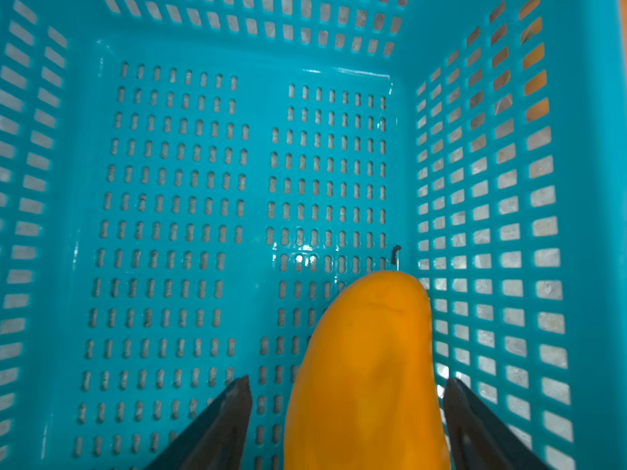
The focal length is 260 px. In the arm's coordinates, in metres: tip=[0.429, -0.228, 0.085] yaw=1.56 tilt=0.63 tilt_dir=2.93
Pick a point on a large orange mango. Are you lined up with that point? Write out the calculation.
Large orange mango: at (363, 415)
Where the gripper would land if it went straight down: (343, 373)
Error right in the picture ≈ 0.007 m
Error up in the picture ≈ -0.013 m
Picture right, in the arm's axes = (cos(yaw), sin(yaw)) = (cos(1.56), sin(1.56)) = (0.011, 1.000)
Picture up, in the arm's axes = (-sin(yaw), cos(yaw)) = (-1.000, 0.011)
Move = error right × picture right + error up × picture up = 0.007 × (0.011, 1.000) + (-0.013) × (-1.000, 0.011) = (0.013, 0.007) m
New position = tip + move = (0.429, -0.228) + (0.013, 0.007) = (0.442, -0.221) m
Length of the move = √(0.013² + 0.007²) = 0.015 m
Lined up (within 0.02 m)? 0.015 < 0.02, so yes
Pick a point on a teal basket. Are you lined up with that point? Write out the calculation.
Teal basket: at (219, 150)
Where the gripper would land if it went straight down: (343, 373)
Error right in the picture ≈ -0.071 m
Error up in the picture ≈ 0.111 m
Picture right, in the arm's axes = (cos(yaw), sin(yaw)) = (cos(1.56), sin(1.56)) = (0.011, 1.000)
Picture up, in the arm's axes = (-sin(yaw), cos(yaw)) = (-1.000, 0.011)
Move = error right × picture right + error up × picture up = -0.071 × (0.011, 1.000) + 0.111 × (-1.000, 0.011) = (-0.112, -0.070) m
New position = tip + move = (0.429, -0.228) + (-0.112, -0.070) = (0.317, -0.298) m
Length of the move = √((-0.112)² + (-0.070)²) = 0.132 m
Lined up (within 0.02 m)? 0.132 ≥ 0.02, so no
